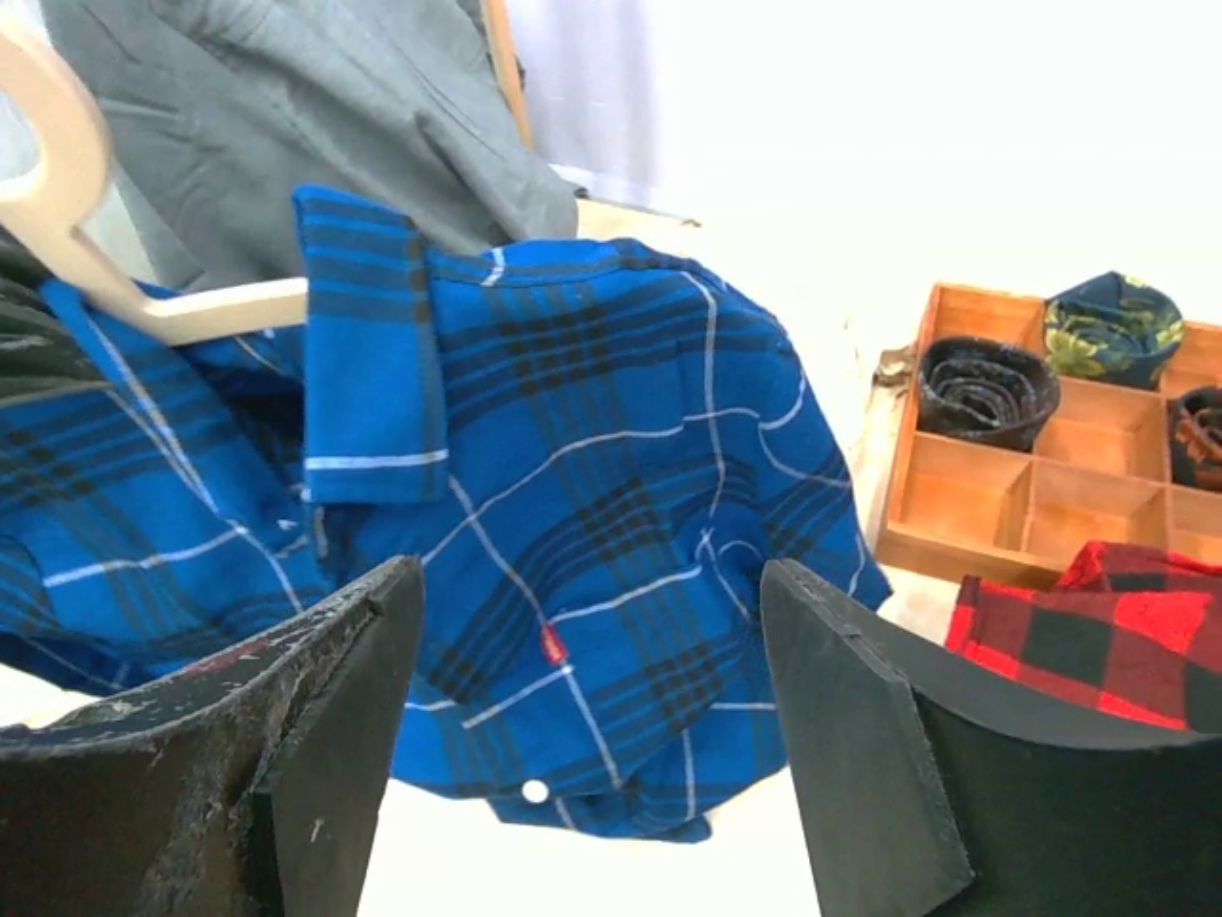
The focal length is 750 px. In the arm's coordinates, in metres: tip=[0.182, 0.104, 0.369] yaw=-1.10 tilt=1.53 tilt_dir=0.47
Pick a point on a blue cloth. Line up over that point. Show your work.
Blue cloth: at (575, 425)
Where the gripper would land: (652, 879)
Offset right in the picture ≈ -0.015 m
Offset up in the picture ≈ 0.107 m
Picture right, in the arm's axes = (cos(yaw), sin(yaw)) = (cos(-1.10), sin(-1.10)) = (0.454, -0.891)
Picture up, in the arm's axes = (-sin(yaw), cos(yaw)) = (0.891, 0.454)
Move = offset right × picture right + offset up × picture up = -0.015 × (0.454, -0.891) + 0.107 × (0.891, 0.454) = (0.089, 0.062) m
Goal = tip + move = (0.182, 0.104) + (0.089, 0.062) = (0.271, 0.166) m
Distance to move = √(0.089² + 0.062²) = 0.108 m
Lined up before the move (within 0.02 m)? 0.108 ≥ 0.02, so no
